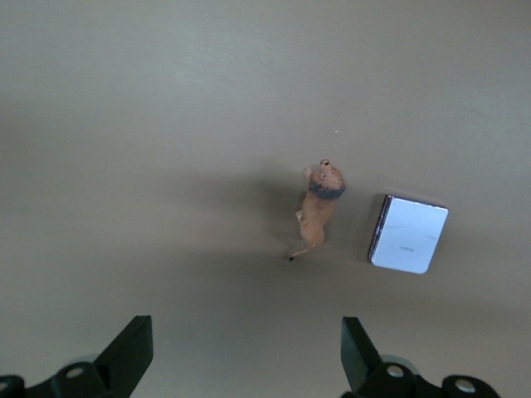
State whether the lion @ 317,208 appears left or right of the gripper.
Right, I think.
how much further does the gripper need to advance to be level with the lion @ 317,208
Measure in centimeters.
Around 16.4 cm forward.
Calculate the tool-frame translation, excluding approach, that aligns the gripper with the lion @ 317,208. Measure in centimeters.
Go 5.9 cm right and 4.2 cm up.
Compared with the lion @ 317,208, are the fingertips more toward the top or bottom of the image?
The fingertips are nearer the bottom of the image than the lion @ 317,208.
